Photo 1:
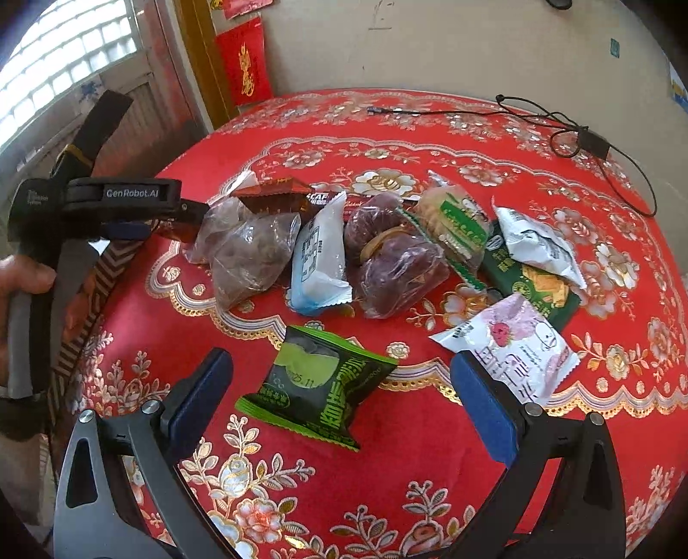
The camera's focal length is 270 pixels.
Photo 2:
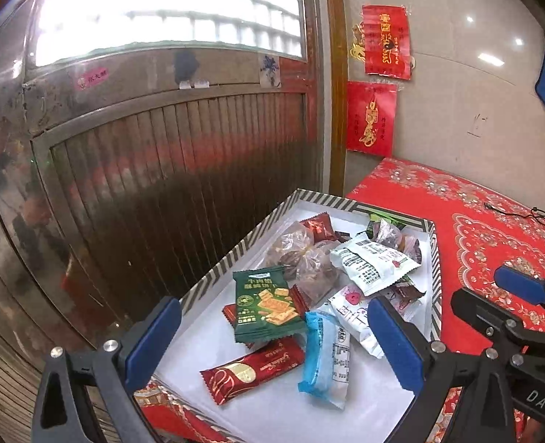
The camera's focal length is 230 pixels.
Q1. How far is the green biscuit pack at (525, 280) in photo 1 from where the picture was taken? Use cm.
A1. 14.2

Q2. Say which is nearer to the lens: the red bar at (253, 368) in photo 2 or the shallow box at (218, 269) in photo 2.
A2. red bar

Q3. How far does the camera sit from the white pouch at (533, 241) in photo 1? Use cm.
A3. 13.2

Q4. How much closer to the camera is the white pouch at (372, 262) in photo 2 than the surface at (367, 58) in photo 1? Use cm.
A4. 26.3

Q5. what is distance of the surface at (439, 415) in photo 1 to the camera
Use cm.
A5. 11.7

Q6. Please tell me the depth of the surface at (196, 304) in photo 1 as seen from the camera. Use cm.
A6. 17.9

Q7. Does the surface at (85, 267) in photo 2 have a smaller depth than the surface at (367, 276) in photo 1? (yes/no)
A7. No

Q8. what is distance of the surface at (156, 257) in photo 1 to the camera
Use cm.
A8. 22.3

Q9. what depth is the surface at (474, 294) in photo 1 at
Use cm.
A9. 15.5

